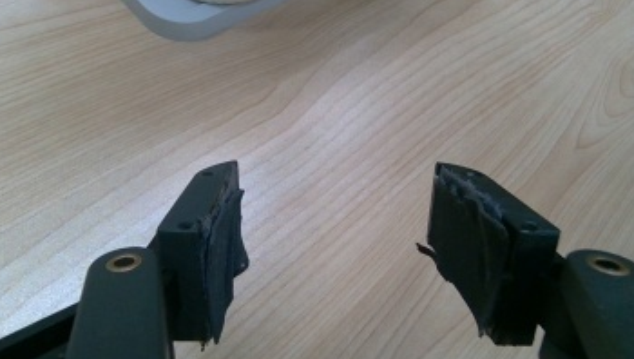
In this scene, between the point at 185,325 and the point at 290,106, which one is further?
the point at 290,106

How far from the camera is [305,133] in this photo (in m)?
0.190

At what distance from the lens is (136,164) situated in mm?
159

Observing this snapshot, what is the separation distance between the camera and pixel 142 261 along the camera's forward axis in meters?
0.067

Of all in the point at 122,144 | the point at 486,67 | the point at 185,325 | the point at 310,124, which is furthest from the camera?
the point at 486,67

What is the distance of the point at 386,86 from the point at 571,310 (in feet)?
0.558

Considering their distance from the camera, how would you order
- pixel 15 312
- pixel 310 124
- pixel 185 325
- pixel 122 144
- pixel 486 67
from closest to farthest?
pixel 185 325 → pixel 15 312 → pixel 122 144 → pixel 310 124 → pixel 486 67

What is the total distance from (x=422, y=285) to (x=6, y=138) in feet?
0.597

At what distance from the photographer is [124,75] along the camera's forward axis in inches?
6.83

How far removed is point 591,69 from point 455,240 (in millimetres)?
265

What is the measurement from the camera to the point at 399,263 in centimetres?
17.7

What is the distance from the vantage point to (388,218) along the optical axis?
18.5cm

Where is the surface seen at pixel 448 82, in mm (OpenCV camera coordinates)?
(77, -57, 236)

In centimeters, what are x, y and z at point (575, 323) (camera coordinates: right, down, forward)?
(4.1, 2.3, 6.4)

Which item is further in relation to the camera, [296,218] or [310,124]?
[310,124]

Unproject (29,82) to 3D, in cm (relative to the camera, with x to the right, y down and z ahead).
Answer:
(-12.1, -4.1, 15.9)

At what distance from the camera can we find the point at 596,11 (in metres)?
0.321

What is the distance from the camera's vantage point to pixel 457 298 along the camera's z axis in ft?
0.585

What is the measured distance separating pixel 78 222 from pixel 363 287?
0.116 meters

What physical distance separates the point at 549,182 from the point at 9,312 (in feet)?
0.846

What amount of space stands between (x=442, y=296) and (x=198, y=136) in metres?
0.130

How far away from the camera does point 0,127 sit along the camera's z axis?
148 millimetres
